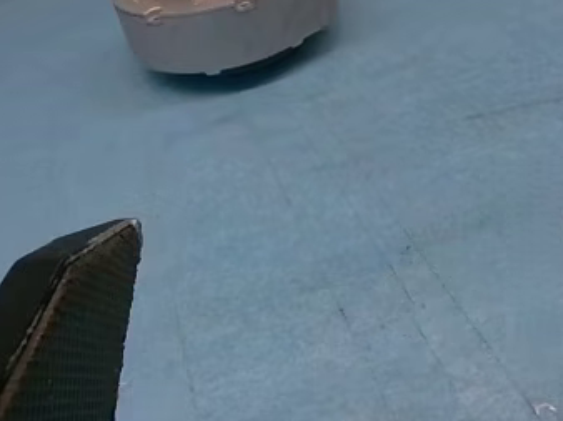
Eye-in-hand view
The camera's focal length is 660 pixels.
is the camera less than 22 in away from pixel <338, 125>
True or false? true
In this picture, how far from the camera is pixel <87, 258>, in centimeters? 8.7 cm
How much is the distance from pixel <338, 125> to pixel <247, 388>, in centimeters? 10.6 cm
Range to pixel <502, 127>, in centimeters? 21.9 cm
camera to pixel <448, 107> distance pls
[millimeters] 233 mm
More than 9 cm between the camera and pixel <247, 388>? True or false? true
